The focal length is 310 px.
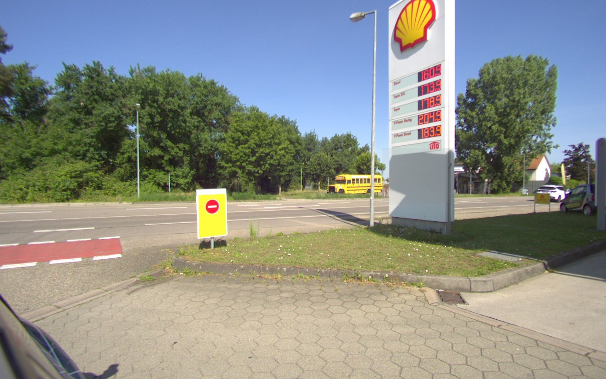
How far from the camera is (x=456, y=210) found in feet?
28.4

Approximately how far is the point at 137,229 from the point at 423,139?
909 centimetres

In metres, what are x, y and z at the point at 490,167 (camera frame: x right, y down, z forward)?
(37.27, -3.93, 60.94)

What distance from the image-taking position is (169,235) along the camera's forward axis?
904 centimetres

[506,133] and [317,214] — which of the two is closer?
[317,214]

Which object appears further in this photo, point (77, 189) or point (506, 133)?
point (506, 133)

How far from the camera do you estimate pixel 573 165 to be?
261 feet

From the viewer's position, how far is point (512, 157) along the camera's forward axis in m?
58.4

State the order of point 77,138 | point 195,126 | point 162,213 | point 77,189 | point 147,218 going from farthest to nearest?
point 195,126 > point 77,138 > point 77,189 > point 162,213 > point 147,218

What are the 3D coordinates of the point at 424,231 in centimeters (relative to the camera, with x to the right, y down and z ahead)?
(339, 111, 848)

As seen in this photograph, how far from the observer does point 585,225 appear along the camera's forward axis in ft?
34.2

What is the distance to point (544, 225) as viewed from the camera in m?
10.7

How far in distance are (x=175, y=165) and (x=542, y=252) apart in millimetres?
38570

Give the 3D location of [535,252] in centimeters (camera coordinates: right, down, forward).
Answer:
(460, 122, 612)

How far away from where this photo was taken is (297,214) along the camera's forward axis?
15.3m

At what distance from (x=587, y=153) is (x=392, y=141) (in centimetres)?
9736

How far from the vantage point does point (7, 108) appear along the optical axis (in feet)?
126

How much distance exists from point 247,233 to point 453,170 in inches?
242

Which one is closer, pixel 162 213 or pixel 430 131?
pixel 430 131

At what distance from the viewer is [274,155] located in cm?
3226

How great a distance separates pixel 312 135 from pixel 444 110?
2696 inches

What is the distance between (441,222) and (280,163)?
994 inches

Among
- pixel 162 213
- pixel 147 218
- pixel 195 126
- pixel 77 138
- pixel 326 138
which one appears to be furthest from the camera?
pixel 326 138
